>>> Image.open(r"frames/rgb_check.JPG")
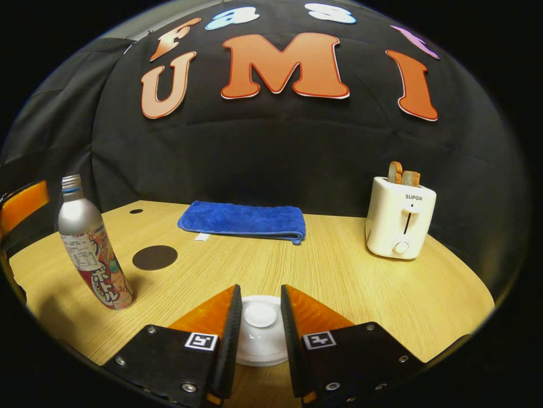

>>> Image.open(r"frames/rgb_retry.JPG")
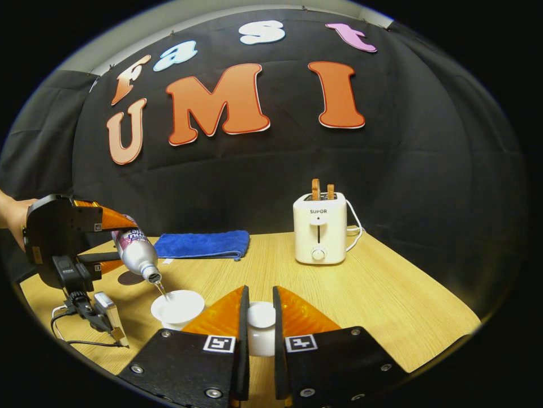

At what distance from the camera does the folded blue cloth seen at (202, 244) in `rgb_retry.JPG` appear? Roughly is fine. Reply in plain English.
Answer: It's 21 in away.
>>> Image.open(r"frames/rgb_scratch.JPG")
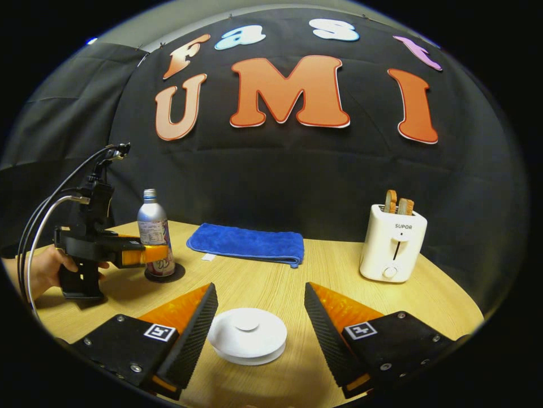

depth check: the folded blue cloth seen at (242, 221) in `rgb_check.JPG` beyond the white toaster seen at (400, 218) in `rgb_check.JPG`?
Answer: yep
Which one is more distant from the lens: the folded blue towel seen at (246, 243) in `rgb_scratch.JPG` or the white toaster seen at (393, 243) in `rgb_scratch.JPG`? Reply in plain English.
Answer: That would be the folded blue towel.
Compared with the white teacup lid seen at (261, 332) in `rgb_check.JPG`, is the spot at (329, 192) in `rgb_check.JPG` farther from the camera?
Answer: yep
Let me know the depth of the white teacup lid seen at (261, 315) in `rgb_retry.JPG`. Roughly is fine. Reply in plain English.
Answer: It's about 4 in away.
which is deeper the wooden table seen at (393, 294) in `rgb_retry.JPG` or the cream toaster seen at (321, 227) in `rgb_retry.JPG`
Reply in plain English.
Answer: The more distant is the cream toaster.
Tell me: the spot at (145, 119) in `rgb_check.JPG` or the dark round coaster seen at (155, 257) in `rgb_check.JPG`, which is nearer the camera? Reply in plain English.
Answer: I'd say the dark round coaster seen at (155, 257) in `rgb_check.JPG`.
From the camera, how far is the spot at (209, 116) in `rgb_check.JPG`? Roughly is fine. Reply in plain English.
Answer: Roughly 19 in from the viewpoint.
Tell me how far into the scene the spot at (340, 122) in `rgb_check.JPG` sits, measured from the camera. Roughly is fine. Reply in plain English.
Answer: Maybe 17 in.
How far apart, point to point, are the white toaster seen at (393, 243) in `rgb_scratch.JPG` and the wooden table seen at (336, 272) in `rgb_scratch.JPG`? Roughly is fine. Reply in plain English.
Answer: It's about 6 in.
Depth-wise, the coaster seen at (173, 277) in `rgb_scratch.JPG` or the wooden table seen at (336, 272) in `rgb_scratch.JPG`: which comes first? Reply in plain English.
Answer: the coaster
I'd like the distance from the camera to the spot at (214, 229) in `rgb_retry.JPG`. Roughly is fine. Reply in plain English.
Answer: It's roughly 26 in from the lens.
